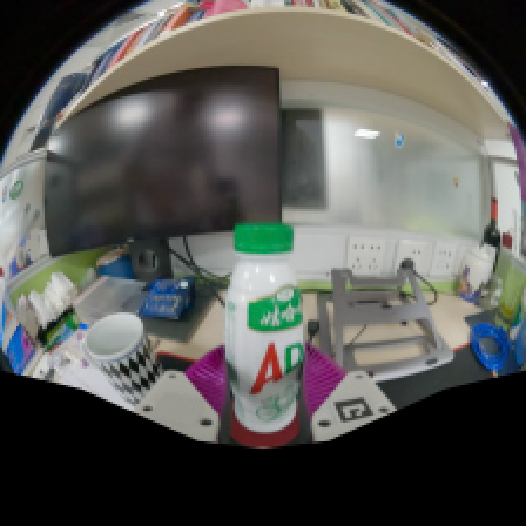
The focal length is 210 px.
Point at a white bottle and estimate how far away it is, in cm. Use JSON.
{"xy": [264, 332], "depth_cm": 10.0}
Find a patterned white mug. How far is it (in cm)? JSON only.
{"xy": [118, 344], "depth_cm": 19.2}
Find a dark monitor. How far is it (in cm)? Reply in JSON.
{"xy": [198, 151], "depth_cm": 29.1}
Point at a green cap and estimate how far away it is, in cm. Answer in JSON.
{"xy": [250, 238], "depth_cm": 10.2}
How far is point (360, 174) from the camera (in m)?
0.37
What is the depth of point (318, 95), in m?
0.31
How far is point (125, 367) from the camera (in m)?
0.14
